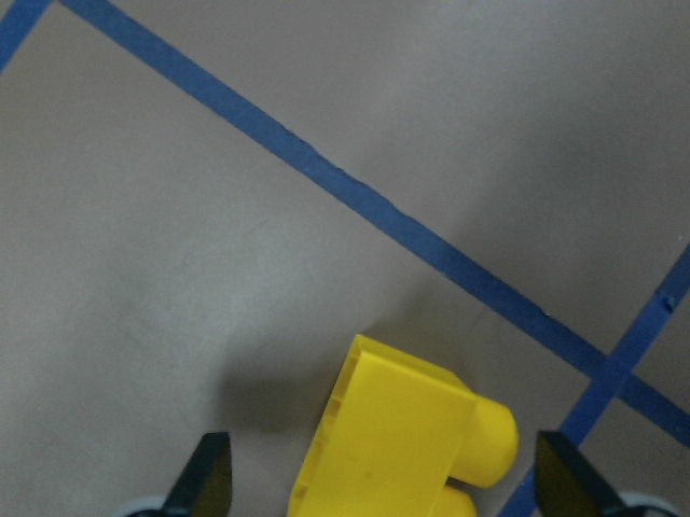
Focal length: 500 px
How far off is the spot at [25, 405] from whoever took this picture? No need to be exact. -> The scene depth at the spot at [25, 405] is 7 in.
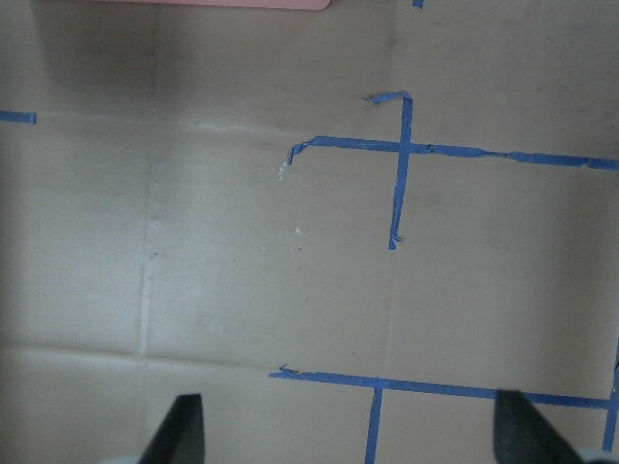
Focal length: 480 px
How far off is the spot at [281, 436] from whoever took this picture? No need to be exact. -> The scene depth at the spot at [281, 436] is 20 in.
